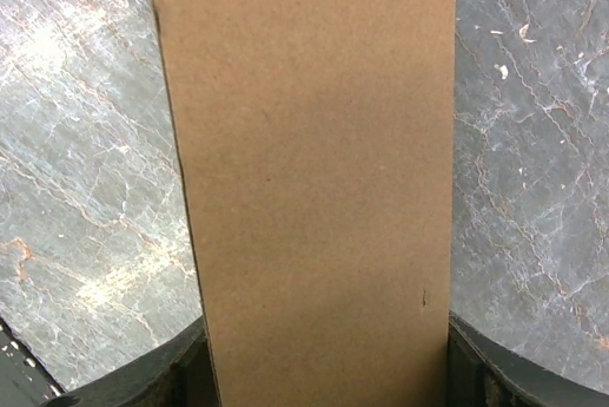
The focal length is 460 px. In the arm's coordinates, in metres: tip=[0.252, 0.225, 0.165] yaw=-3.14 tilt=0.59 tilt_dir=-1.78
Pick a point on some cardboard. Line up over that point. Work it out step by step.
Cardboard: at (309, 79)
Spot straight below the gripper: (330, 313)
Offset right in the image ≈ -0.011 m
Offset up in the image ≈ 0.067 m
Image right, in the arm's axes = (cos(yaw), sin(yaw)) = (cos(-3.14), sin(-3.14)) = (-1.000, -0.002)
Image up, in the arm's axes = (-sin(yaw), cos(yaw)) = (0.002, -1.000)
Move = offset right × image right + offset up × image up = -0.011 × (-1.000, -0.002) + 0.067 × (0.002, -1.000) = (0.011, -0.067) m
Target = tip + move = (0.252, 0.225) + (0.011, -0.067) = (0.263, 0.158) m
Distance to move = √(0.011² + (-0.067)²) = 0.068 m
Already lined up (within 0.02 m)? 0.068 ≥ 0.02, so no
